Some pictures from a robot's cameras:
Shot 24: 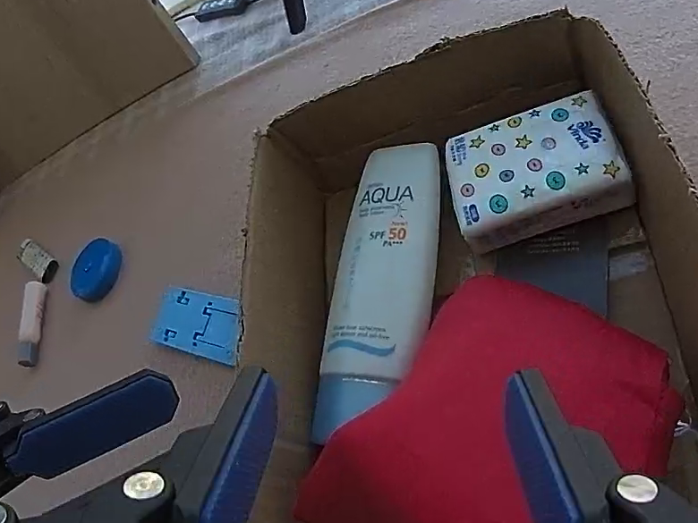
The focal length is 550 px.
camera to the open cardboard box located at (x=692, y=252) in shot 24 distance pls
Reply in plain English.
The distance from the camera to the open cardboard box located at (x=692, y=252) in shot 24 comes out to 0.165 m.

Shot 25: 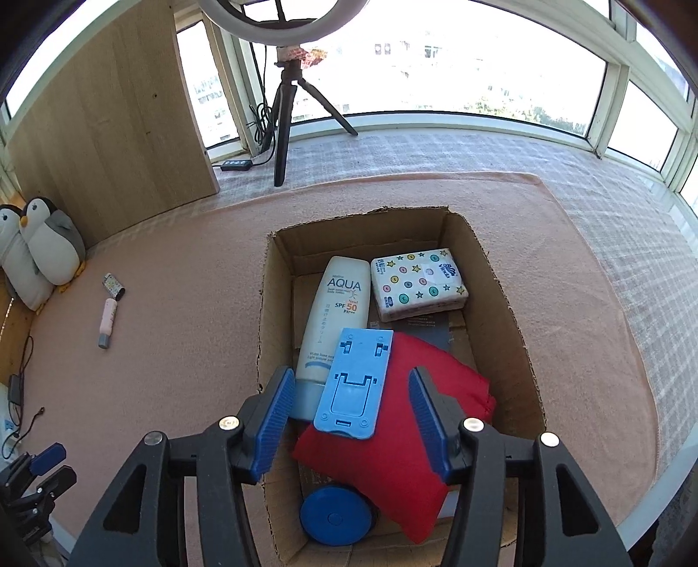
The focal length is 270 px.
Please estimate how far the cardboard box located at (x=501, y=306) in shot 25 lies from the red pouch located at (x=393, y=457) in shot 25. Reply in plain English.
The cardboard box located at (x=501, y=306) in shot 25 and the red pouch located at (x=393, y=457) in shot 25 are 0.125 m apart.

